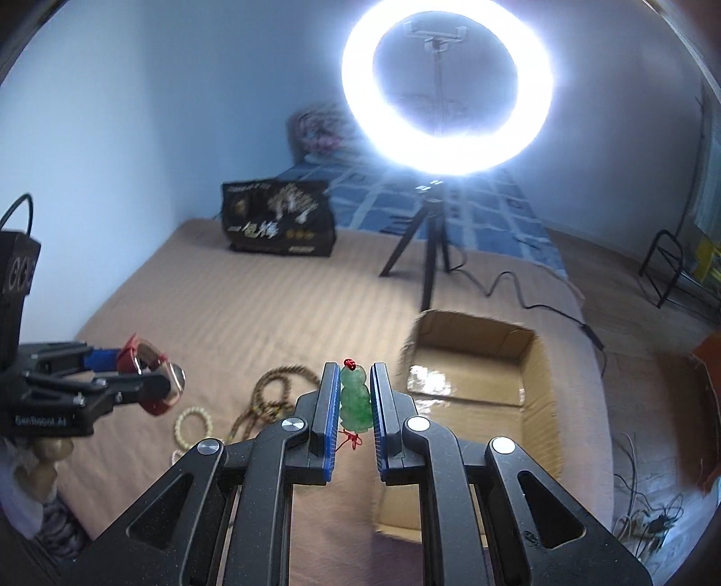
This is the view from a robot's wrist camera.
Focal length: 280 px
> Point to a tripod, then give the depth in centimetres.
(x=428, y=257), 39.5 cm
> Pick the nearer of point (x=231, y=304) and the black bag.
Point (x=231, y=304)
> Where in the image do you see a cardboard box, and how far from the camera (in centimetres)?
(x=527, y=343), 31.4 cm
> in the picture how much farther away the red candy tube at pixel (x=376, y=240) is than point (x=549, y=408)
Can't see any red candy tube
